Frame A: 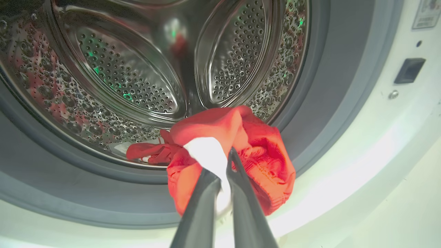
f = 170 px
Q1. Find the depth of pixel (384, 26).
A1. The depth is 9.5 centimeters.

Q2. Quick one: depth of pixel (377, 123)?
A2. Approximately 15.1 centimeters.

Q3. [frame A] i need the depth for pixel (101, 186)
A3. Somewhere near 17.6 centimeters.

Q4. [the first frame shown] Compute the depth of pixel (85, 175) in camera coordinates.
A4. Estimated at 17.6 centimeters.

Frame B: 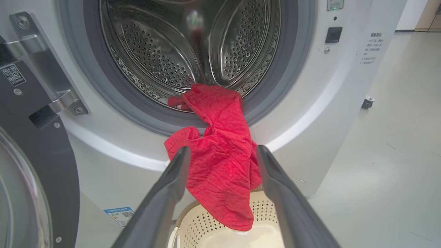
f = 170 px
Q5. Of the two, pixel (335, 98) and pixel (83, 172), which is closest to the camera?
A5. Pixel (335, 98) sits closer.

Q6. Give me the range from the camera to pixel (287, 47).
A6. It's about 23.3 centimeters away.

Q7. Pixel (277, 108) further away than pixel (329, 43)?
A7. Yes.

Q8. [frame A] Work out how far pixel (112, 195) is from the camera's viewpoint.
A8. 17.5 centimeters.

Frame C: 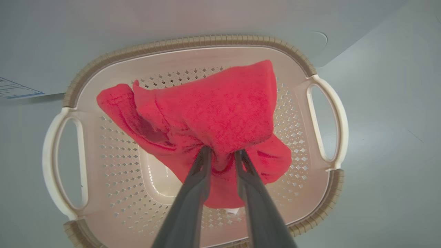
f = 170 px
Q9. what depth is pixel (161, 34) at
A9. Estimated at 19.7 centimeters.

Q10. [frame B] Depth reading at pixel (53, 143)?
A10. Roughly 20.2 centimeters.

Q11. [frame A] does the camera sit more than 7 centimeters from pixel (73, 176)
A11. Yes.

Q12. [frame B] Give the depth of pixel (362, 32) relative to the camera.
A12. Pixel (362, 32) sits about 21.3 centimeters away.

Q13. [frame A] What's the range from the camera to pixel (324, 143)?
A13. That's 15.8 centimeters.

